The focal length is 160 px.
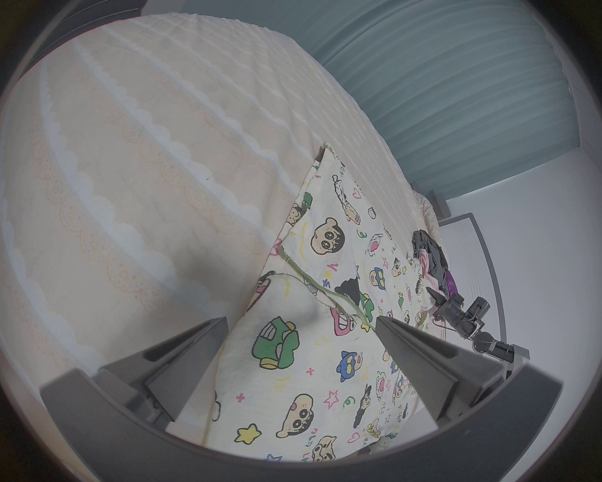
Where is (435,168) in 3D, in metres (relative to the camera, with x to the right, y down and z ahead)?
(1.297, -0.697, 1.194)

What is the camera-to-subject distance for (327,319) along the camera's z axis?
0.144 m

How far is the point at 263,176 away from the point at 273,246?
7.4 centimetres

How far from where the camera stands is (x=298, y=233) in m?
0.160

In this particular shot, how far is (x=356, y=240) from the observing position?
0.815ft

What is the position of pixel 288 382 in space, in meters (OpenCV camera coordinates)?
(-0.011, 0.122, 0.111)

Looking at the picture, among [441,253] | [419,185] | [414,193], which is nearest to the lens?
[441,253]

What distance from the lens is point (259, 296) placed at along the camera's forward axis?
10.8cm

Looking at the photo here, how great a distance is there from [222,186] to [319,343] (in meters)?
0.173

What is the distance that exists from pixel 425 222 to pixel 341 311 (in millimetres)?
1235

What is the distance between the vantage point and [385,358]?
22.2 cm

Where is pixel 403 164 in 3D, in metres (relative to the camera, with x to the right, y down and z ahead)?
(0.951, -0.710, 1.271)

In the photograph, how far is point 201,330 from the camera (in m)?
0.065

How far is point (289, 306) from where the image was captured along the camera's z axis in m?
0.125

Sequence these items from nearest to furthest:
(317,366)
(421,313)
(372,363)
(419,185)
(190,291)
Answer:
1. (190,291)
2. (317,366)
3. (372,363)
4. (421,313)
5. (419,185)

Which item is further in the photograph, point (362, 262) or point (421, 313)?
point (421, 313)

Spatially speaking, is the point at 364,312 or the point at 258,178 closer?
the point at 258,178

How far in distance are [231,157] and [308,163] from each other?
11.9 cm

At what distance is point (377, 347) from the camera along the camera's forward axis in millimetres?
209

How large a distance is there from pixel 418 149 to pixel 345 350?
1644 millimetres

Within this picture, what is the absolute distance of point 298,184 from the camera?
0.196 metres

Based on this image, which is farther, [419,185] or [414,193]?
[419,185]

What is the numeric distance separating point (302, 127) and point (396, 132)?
1349 mm
